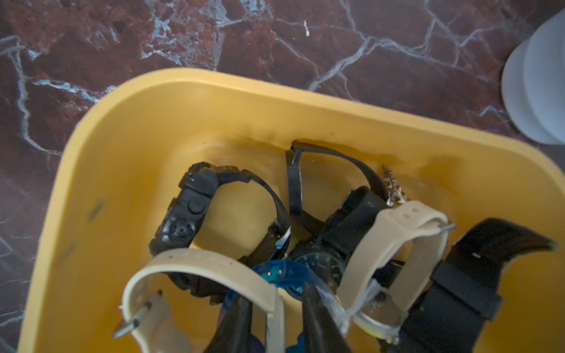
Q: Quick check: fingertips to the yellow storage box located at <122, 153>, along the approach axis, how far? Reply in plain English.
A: In the gripper's forward direction, the gap from the tips to the yellow storage box located at <122, 153> measures 0.028 meters.
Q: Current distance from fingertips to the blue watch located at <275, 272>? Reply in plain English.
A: The Euclidean distance from the gripper fingertips to the blue watch located at <275, 272> is 0.015 meters.
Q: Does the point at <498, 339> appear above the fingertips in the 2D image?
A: No.
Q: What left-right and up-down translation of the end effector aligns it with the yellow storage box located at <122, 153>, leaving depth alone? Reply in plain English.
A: To line the gripper up with the yellow storage box located at <122, 153>, it should move 0.075 meters to the left and 0.054 meters up.
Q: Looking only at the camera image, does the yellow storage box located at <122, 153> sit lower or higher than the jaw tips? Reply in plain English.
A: The yellow storage box located at <122, 153> is higher in the camera image.
